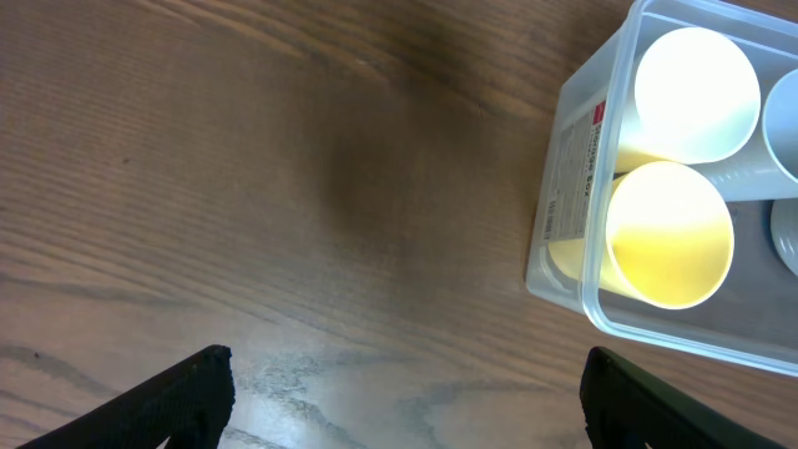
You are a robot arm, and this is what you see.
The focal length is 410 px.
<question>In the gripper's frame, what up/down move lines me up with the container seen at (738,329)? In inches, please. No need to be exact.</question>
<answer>5 down</answer>
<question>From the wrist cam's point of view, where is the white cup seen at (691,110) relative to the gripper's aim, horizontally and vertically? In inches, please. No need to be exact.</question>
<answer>6 to the right, 1 up</answer>
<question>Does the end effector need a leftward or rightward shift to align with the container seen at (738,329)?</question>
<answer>right</answer>
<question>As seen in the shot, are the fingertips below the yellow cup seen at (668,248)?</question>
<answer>yes</answer>
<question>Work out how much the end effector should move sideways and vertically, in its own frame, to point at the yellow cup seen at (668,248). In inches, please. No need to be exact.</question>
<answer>6 to the right, 2 down</answer>
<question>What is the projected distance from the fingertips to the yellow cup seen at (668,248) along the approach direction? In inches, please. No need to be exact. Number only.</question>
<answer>5</answer>
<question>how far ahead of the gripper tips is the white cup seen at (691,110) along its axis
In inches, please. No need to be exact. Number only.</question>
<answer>6</answer>
